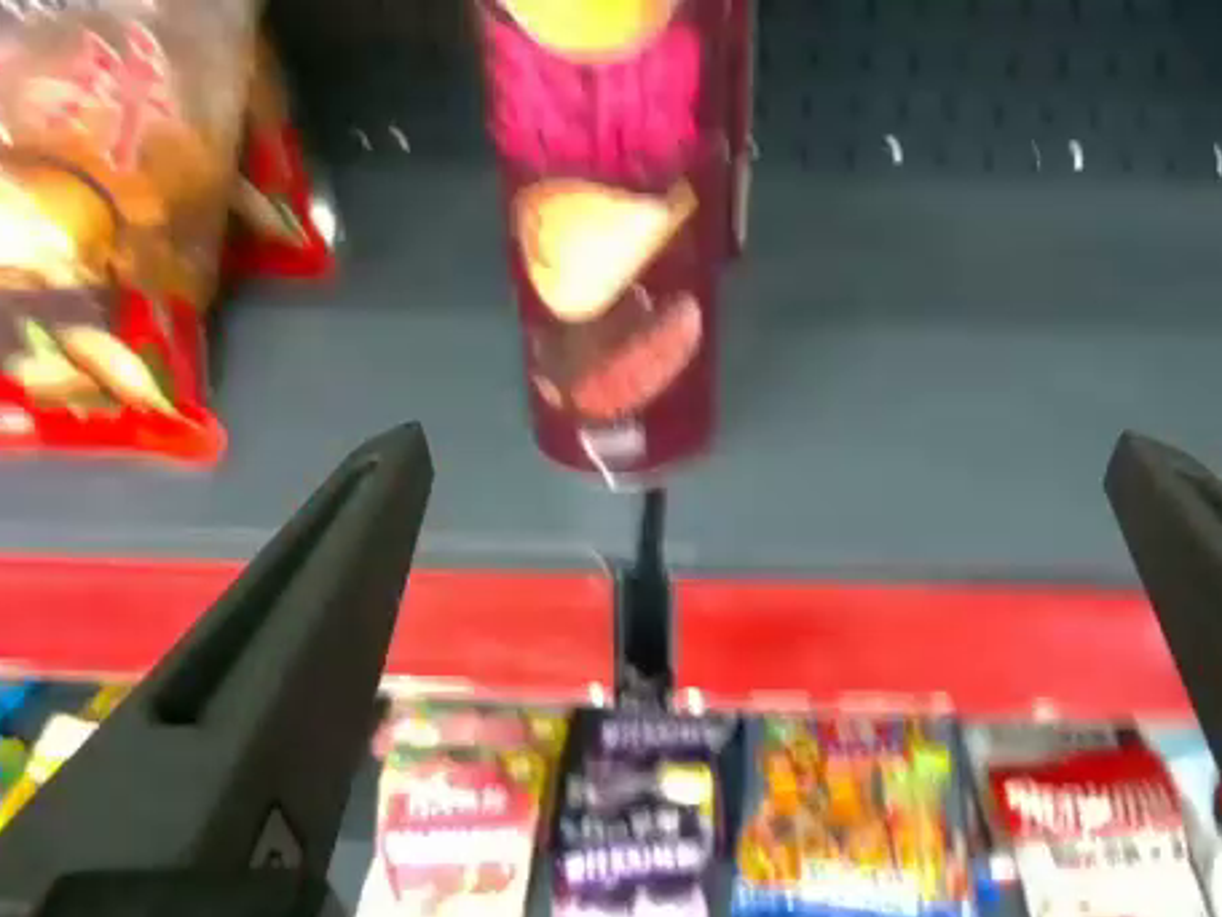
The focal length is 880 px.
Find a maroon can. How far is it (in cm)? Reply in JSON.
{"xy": [606, 71], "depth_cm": 20.6}
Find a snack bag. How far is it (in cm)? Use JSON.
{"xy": [850, 856], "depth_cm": 59.3}
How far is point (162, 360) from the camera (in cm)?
30.8
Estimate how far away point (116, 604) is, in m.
0.28
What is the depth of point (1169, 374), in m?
0.35
